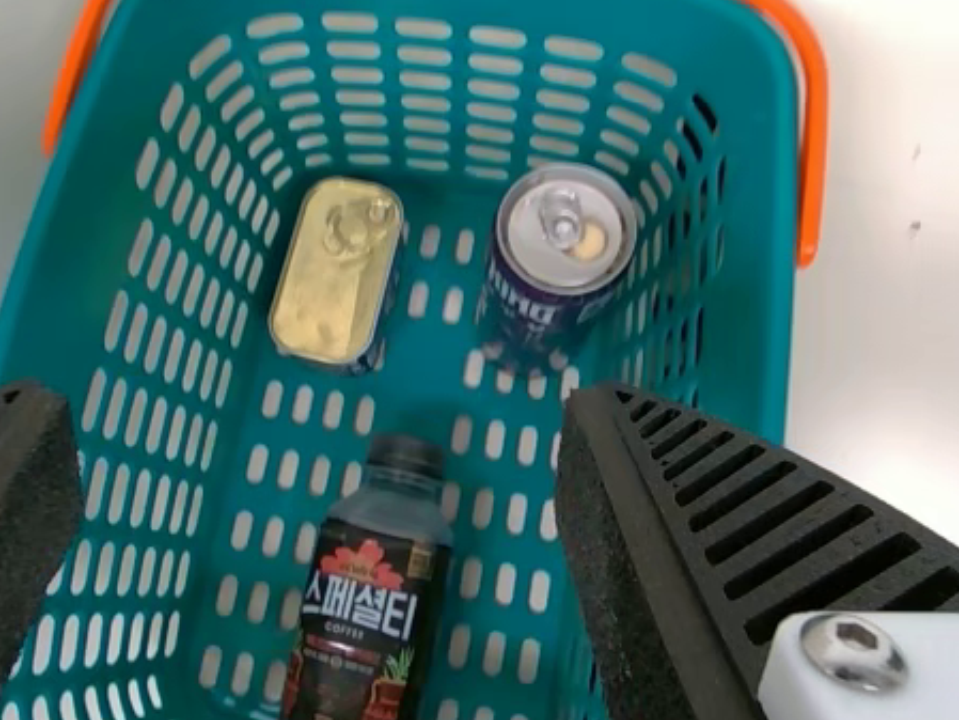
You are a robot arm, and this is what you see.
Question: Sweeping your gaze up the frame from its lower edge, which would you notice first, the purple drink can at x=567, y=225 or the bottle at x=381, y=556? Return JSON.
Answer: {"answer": "the bottle"}

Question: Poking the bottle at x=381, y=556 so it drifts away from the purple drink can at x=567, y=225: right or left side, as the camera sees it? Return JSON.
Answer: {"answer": "right"}

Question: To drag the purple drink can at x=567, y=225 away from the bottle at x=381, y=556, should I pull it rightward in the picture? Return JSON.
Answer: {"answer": "yes"}

